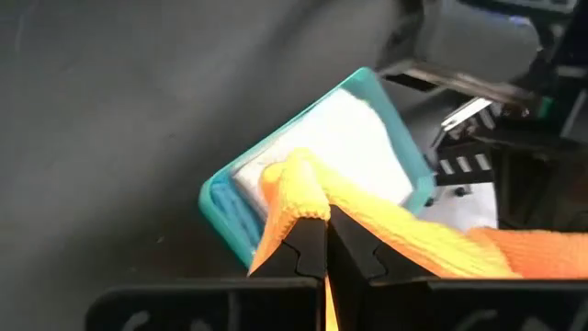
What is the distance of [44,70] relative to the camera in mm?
244

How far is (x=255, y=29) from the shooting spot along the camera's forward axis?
364mm

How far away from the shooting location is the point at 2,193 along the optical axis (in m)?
0.220

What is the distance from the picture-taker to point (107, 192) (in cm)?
25.6

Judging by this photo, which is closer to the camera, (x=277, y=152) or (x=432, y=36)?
(x=432, y=36)

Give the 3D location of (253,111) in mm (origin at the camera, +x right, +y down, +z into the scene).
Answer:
(-50, -66, 347)

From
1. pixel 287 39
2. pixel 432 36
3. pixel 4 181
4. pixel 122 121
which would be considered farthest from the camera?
pixel 287 39

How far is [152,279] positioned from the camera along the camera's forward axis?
266 millimetres

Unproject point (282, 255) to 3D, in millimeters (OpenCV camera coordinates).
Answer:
(-3, 20, 68)

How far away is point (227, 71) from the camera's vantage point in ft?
1.102

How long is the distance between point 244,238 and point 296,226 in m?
0.213

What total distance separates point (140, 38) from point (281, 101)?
0.537 ft

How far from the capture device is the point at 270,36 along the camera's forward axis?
14.78 inches

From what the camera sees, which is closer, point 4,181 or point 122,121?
point 4,181

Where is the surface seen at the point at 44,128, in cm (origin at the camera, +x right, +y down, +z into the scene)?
(-20.5, -3.3, 23.9)

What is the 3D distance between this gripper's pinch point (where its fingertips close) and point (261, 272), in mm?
52

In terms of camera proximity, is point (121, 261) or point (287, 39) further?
point (287, 39)

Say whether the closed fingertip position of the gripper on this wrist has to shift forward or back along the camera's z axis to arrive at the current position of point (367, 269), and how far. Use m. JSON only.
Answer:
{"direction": "back", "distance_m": 0.047}

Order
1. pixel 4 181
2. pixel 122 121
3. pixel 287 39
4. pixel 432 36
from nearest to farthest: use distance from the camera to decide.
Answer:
pixel 432 36, pixel 4 181, pixel 122 121, pixel 287 39

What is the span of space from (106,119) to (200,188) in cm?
10.5

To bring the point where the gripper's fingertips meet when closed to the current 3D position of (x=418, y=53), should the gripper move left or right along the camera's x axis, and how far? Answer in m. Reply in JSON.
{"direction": "right", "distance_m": 0.032}

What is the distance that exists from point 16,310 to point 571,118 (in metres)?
0.350

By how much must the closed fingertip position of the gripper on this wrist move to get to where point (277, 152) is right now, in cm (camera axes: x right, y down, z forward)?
(-3.0, -3.6, 18.8)

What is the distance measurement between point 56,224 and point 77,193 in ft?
0.091

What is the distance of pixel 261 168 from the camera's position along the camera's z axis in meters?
0.290

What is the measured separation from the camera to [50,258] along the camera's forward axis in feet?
0.753

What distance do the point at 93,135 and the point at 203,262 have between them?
0.152m
